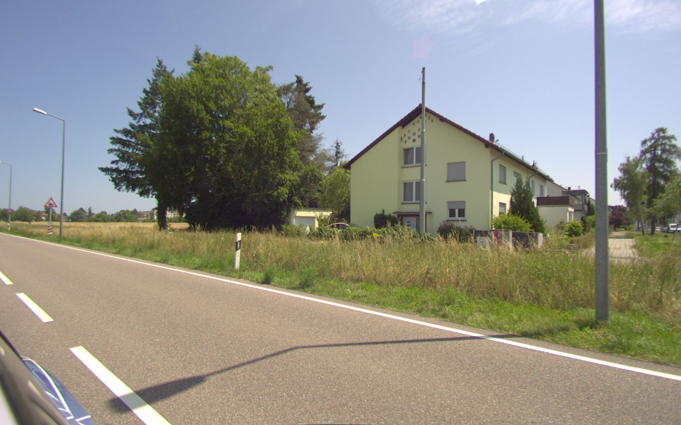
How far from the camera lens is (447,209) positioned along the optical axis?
2540 cm

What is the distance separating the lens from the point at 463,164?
24.8 m

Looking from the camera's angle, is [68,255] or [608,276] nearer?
[608,276]

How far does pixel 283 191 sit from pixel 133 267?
55.9ft

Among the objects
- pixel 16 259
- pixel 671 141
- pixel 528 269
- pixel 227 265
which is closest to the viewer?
pixel 528 269

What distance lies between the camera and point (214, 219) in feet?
115

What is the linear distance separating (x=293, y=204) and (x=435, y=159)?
11.8m

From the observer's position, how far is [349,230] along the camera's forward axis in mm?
23964

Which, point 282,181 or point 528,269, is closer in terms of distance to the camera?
point 528,269

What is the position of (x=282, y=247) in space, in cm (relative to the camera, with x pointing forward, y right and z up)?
(1062, -157, -104)

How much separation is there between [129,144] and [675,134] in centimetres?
7574

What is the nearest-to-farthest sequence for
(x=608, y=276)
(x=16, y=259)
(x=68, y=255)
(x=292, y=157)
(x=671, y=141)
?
(x=608, y=276), (x=16, y=259), (x=68, y=255), (x=292, y=157), (x=671, y=141)

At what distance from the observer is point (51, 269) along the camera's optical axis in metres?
10.7

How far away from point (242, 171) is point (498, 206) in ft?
67.7

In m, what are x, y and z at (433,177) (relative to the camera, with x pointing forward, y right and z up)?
(26.07, 7.21, 2.42)

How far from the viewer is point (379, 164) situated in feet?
93.0

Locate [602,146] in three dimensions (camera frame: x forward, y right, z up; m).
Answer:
(4.71, 3.55, 0.84)

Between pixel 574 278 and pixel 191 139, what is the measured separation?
32209 millimetres

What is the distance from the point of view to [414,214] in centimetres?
2583

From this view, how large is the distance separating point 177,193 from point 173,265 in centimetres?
2349

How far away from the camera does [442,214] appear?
25581 mm

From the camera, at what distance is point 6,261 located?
12946mm

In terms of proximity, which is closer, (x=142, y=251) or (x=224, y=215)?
(x=142, y=251)
